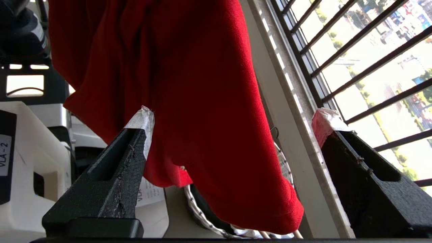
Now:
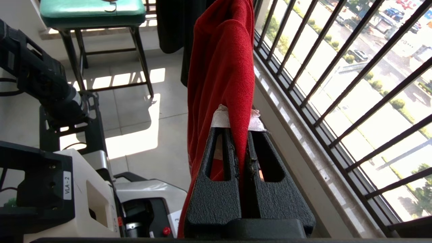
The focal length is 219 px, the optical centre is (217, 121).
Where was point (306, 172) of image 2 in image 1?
[299, 152]
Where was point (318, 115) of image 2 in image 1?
[328, 91]
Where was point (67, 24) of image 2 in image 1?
out of view
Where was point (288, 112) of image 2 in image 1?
[294, 80]
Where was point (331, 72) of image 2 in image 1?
[364, 37]
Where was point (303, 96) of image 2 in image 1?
[316, 66]
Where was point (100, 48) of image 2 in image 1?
out of view
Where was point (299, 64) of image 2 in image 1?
[322, 23]
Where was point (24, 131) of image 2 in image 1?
out of view
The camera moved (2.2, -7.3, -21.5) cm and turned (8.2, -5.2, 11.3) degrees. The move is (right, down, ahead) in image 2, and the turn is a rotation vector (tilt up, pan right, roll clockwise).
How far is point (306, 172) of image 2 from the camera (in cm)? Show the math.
Same point in image 1: (299, 152)
Lens distortion: small
With the camera's turn undone = (299, 152) rotated by (-8.2, 5.2, -11.3) degrees = (333, 167)
Disparity in x = 333 - 306 = 27 px
Pixels from centre = 333 - 217 = 116 px
Depth = (focal length * move right - pixels from centre * move ahead) / disparity = (219 * 2.2 - 116 * (-21.5)) / 27 = (481.8 - (-2494)) / 27 = 2975.8 / 27 = 110.2 cm
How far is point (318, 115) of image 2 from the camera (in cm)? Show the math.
Same point in image 1: (328, 91)
Lens distortion: small
With the camera's turn undone = (328, 91) rotated by (-8.2, 5.2, -11.3) degrees = (347, 98)
Disparity in x = 347 - 318 = 29 px
Pixels from centre = 347 - 217 = 130 px
Depth = (focal length * move right - pixels from centre * move ahead) / disparity = (219 * 2.2 - 130 * (-21.5)) / 29 = (481.8 - (-2795)) / 29 = 3276.8 / 29 = 113.0 cm
